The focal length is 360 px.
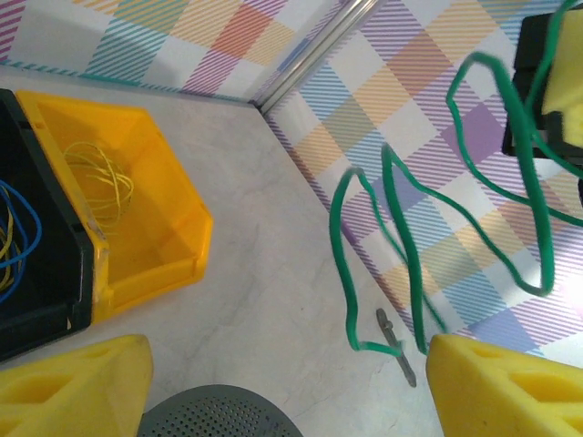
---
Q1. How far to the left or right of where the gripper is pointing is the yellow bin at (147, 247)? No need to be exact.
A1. Centering the tool tip on the yellow bin at (147, 247) calls for a sideways translation of 0.14 m to the left.

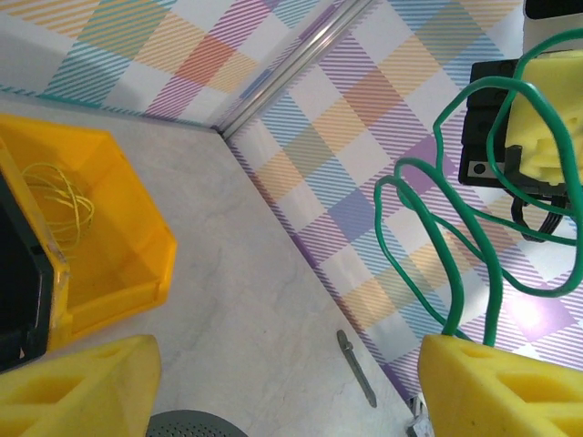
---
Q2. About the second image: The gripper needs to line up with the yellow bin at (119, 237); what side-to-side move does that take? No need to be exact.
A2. The lateral shift required before the jaws line up with the yellow bin at (119, 237) is 0.17 m to the left.

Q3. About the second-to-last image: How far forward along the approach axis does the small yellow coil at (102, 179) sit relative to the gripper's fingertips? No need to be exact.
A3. Along the gripper's pointing direction, the small yellow coil at (102, 179) lies ahead of the fingertips by 0.25 m.

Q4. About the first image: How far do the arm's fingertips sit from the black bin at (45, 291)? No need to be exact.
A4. Distance from the fingertips to the black bin at (45, 291): 0.25 m.

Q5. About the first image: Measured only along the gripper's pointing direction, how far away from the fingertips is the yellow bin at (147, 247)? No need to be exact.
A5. For the fingertips to be even with the yellow bin at (147, 247), the arm must advance 0.25 m.

